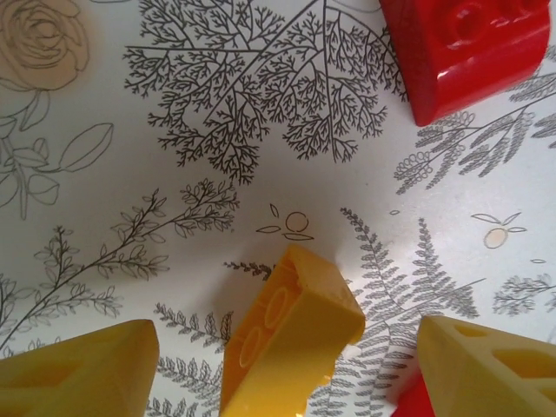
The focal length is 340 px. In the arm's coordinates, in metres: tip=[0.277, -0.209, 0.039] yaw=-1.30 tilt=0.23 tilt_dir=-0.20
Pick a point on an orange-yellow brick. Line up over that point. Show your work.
Orange-yellow brick: pixel (304, 317)
Where the gripper would land: (287, 332)
Gap right in the image: about 0.004 m
Gap up in the image: about 0.008 m
Image right, in the arm's axes = (cos(yaw), sin(yaw)) = (cos(-1.30), sin(-1.30)) = (0.267, -0.964)
Image up, in the arm's axes = (-sin(yaw), cos(yaw)) = (0.964, 0.267)
Move = gap right * image right + gap up * image up = 0.004 * (0.267, -0.964) + 0.008 * (0.964, 0.267) = (0.009, -0.002) m
Goal = tip + move = (0.277, -0.209) + (0.009, -0.002) = (0.286, -0.211) m
Length of the move = sqrt(0.009^2 + (-0.002)^2) = 0.009 m
Lined up before moving (within 0.02 m)? 0.009 < 0.02, so yes
